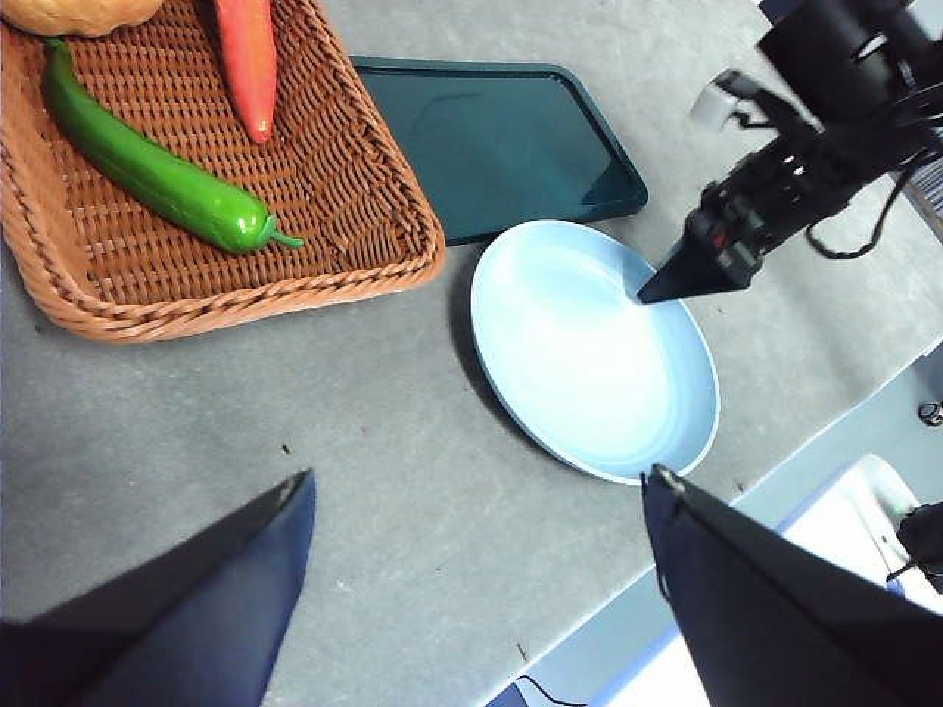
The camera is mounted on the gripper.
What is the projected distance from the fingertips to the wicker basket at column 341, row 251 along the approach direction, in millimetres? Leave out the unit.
272
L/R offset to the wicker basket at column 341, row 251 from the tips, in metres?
0.082 to the left
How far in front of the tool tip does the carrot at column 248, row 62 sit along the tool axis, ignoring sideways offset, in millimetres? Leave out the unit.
313
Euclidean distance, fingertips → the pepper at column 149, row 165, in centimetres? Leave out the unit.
28.0
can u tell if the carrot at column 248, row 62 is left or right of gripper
left
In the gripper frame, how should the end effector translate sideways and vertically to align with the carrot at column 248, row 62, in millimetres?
137 to the left, 94 up
